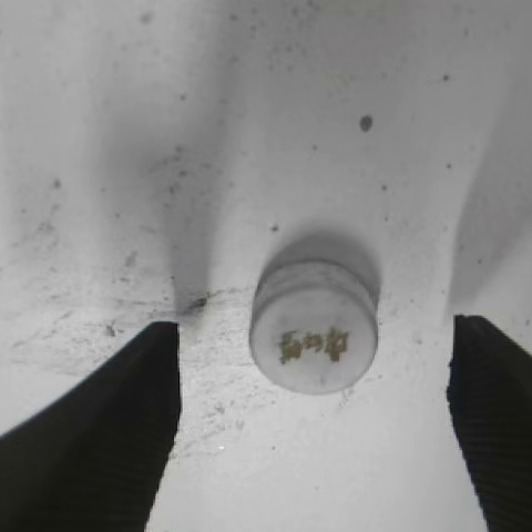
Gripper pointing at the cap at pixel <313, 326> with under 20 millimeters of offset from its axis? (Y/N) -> Y
